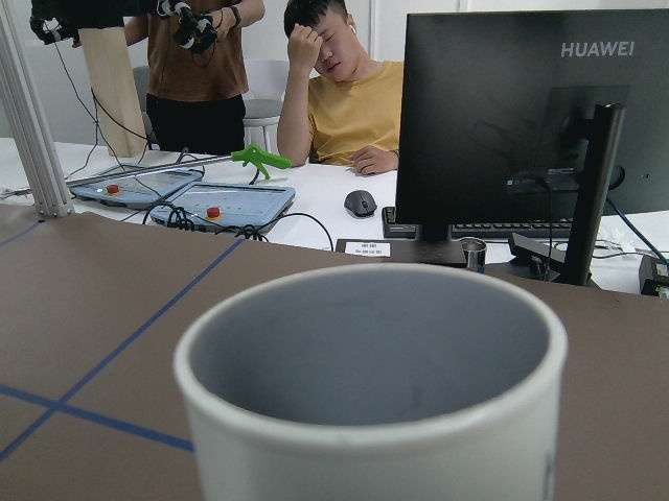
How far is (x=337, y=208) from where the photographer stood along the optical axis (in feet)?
3.923

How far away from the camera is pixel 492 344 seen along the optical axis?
13.3cm

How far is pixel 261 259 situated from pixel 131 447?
36.7 cm

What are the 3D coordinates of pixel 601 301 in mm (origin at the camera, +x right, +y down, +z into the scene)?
(359, 71, 652)

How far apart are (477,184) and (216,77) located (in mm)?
1376

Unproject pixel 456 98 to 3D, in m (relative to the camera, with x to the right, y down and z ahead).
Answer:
(0.173, -0.216, 0.694)

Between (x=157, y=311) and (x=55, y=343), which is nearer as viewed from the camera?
(x=55, y=343)

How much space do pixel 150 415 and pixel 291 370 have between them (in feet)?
1.346

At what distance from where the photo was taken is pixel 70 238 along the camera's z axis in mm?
856

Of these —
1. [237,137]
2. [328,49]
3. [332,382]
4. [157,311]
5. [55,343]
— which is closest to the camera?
[332,382]

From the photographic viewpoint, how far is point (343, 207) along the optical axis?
120.1cm

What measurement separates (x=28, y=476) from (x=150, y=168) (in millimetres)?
1012

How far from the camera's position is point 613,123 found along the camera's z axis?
0.645 m

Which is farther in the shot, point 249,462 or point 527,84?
point 527,84

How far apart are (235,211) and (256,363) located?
101.6cm

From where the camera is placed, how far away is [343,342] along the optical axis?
15.1 centimetres

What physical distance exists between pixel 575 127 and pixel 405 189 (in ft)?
0.877

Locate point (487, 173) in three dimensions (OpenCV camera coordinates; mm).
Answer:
(237, -118, 756)

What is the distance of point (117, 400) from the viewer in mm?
513

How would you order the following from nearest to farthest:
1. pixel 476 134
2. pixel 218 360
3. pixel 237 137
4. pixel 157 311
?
pixel 218 360 < pixel 157 311 < pixel 476 134 < pixel 237 137

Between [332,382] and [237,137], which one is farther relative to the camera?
[237,137]

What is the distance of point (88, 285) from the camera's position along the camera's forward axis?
71.8 cm

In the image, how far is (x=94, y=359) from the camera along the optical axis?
0.572m
